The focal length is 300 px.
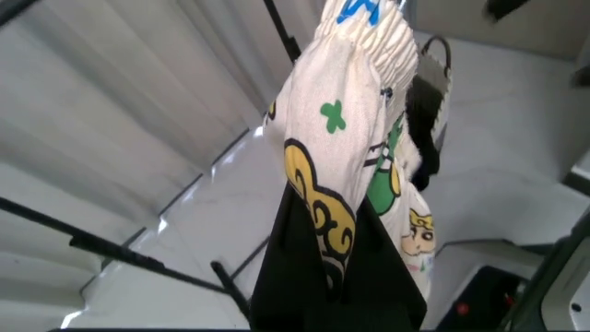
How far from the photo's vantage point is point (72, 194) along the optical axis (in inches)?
50.45

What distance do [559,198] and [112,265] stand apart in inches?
79.80

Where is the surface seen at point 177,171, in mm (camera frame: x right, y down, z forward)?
(-624, 22, 1612)

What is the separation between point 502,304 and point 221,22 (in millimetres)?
1377

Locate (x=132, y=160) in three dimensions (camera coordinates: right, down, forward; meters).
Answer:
(-0.776, -0.039, 1.432)

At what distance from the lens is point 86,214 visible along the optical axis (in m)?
1.393

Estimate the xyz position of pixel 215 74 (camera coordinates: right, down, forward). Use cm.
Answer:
(-37.9, -45.9, 145.4)

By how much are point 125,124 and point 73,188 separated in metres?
0.355

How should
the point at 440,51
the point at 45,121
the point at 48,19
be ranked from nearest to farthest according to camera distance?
the point at 48,19, the point at 45,121, the point at 440,51

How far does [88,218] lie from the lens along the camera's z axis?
1410 mm

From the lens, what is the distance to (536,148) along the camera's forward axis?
44.60 inches

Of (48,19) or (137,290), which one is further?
(137,290)

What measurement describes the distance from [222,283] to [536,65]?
1682mm

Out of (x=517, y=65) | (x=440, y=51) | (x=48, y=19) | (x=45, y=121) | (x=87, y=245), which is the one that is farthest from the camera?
(x=440, y=51)

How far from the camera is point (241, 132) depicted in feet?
5.649

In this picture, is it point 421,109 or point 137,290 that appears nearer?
point 421,109

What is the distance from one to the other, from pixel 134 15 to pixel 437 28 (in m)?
1.474

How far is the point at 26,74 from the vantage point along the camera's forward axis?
3.306 feet

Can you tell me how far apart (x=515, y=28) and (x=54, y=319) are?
8.445ft

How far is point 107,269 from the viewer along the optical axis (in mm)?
1596

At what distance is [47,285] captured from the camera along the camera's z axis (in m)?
1.425

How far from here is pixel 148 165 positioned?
4.922 feet

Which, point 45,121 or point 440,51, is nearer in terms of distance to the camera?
point 45,121
